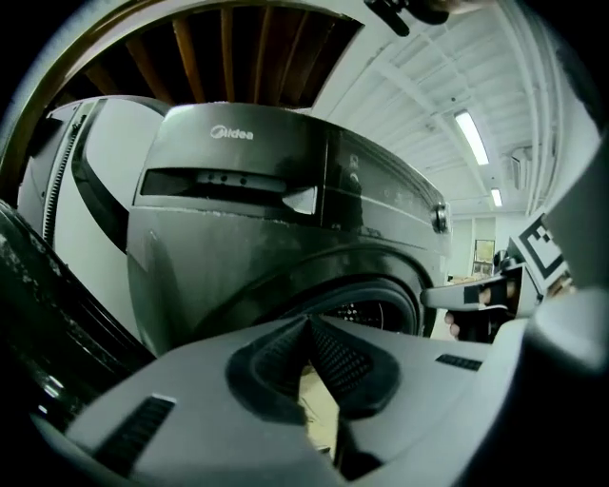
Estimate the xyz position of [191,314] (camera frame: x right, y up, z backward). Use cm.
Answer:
(-9.8, -5.9, -10.0)

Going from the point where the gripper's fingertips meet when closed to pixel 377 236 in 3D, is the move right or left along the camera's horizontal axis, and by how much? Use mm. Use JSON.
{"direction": "right", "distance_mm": 77}

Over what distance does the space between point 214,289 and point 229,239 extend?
4.5 centimetres

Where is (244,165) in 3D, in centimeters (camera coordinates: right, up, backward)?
(-5.2, 7.1, -10.9)

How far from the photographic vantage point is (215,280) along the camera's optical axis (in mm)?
107

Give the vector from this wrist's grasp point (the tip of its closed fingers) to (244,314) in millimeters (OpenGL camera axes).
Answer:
(-61, -6, -4)

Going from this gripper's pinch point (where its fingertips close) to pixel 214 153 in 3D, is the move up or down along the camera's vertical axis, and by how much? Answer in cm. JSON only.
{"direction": "up", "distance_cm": 13.6}

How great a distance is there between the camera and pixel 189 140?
0.304 ft

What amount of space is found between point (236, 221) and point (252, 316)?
0.084 metres

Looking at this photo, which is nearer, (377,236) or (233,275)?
(233,275)

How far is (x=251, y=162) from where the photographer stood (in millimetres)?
111

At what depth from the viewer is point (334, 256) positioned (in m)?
0.141

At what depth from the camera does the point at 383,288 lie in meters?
0.160

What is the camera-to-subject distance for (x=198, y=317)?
0.101 metres

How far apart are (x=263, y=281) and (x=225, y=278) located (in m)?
0.031

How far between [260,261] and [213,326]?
8.0cm

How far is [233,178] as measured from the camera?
0.112 m

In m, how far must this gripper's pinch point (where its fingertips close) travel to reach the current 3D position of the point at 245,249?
0.076

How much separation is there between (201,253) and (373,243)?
171 mm

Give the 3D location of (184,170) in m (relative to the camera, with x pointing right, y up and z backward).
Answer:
(-0.117, 0.074, -0.106)

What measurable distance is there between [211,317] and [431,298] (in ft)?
0.840

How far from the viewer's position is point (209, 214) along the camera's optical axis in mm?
104

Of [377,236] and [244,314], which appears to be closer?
[244,314]

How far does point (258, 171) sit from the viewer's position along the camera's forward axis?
11.4 cm

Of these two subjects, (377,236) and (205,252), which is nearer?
(205,252)
